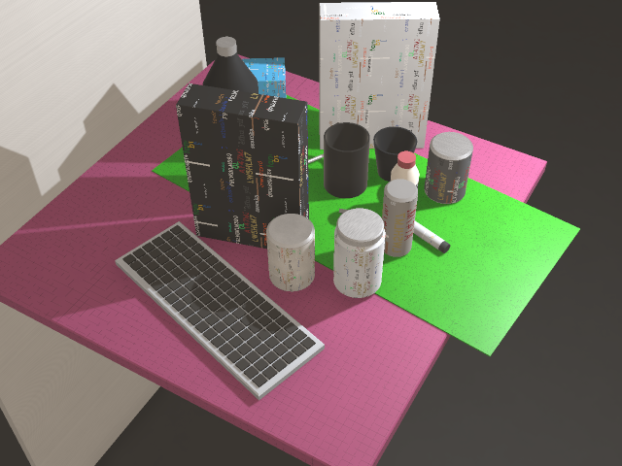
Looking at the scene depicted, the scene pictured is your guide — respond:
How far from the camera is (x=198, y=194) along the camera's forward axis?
131.2cm

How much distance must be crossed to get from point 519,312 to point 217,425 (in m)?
1.127

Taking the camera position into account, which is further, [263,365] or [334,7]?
[334,7]

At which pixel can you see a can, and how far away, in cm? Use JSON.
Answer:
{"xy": [448, 167], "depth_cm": 137.1}

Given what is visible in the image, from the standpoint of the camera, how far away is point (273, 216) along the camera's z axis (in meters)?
1.303

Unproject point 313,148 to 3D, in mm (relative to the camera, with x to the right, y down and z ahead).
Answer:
(5, -161, 1545)

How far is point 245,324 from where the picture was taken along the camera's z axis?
1239mm

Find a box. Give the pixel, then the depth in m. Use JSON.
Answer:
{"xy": [243, 160], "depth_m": 1.233}

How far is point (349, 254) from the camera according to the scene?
1216 mm

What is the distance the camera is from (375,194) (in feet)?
4.775

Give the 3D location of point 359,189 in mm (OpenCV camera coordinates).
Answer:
(85, -77, 1443)

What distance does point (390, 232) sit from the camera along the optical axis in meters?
1.310

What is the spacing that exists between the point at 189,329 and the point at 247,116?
1.099ft

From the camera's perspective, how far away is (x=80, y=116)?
154.2 centimetres

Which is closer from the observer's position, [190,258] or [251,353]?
[251,353]

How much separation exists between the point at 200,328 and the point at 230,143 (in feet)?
0.927

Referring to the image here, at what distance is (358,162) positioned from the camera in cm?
139.4

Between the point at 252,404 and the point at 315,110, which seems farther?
the point at 315,110

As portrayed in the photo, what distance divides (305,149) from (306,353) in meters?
0.308
